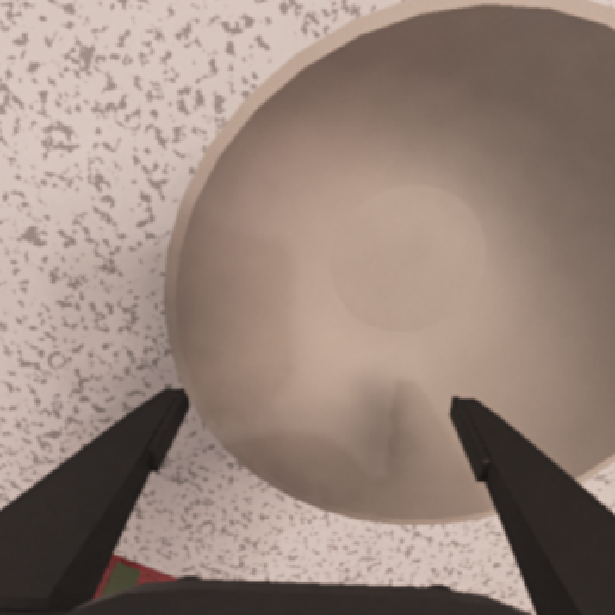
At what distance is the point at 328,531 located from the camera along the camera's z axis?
22.5 centimetres

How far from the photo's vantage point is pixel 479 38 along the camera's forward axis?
0.276ft

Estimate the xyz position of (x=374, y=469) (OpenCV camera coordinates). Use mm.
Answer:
(25, 59, 148)

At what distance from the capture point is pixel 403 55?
0.293ft

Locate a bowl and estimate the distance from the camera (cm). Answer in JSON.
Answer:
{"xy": [457, 248], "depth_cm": 14.7}

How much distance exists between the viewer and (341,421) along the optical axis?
154 mm

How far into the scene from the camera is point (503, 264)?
0.15 meters

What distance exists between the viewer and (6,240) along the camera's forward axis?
0.15 meters

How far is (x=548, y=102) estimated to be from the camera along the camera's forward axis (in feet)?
0.33

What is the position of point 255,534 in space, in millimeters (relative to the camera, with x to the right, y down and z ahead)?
(-28, 124, 226)

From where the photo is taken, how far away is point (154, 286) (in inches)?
6.27
